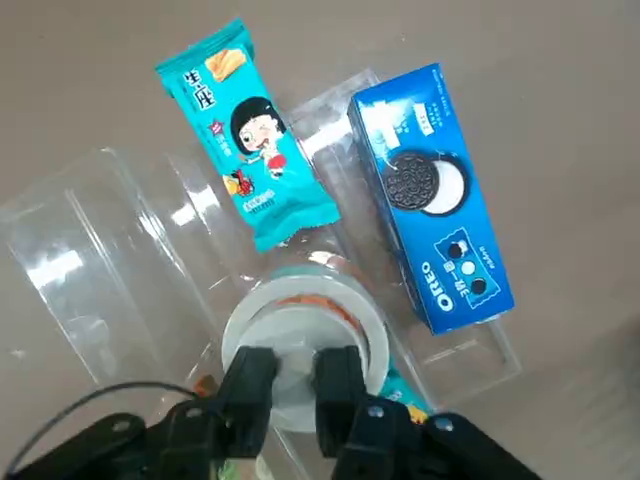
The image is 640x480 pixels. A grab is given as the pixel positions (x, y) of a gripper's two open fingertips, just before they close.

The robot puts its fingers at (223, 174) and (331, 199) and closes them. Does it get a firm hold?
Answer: No

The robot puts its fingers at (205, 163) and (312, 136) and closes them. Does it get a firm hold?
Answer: Yes

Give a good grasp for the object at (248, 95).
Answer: [[208, 172], [305, 121]]

